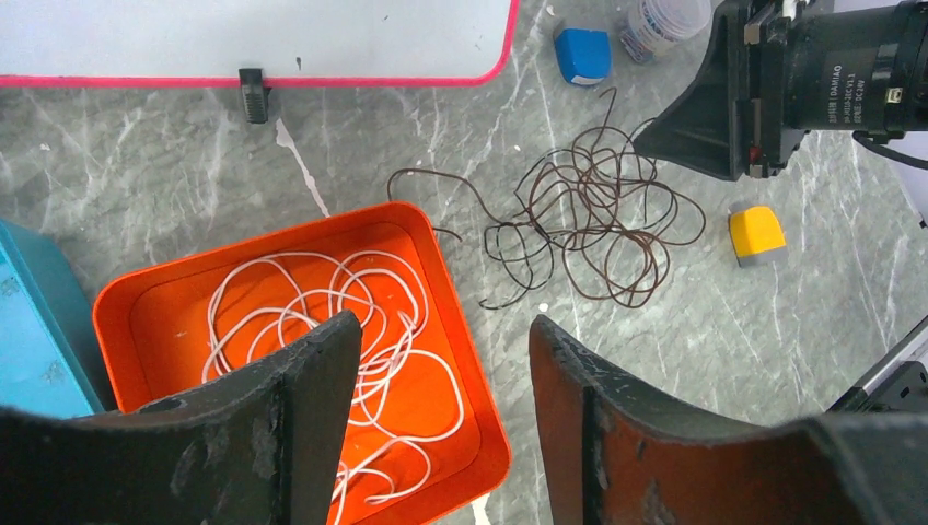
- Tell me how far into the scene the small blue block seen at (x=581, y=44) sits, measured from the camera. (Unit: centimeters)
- Approximately 39.9cm.
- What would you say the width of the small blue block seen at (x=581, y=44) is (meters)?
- Approximately 0.046m.
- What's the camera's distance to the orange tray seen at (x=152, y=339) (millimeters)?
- Approximately 282mm.
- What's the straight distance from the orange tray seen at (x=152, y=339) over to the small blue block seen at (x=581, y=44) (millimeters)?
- Approximately 388mm.
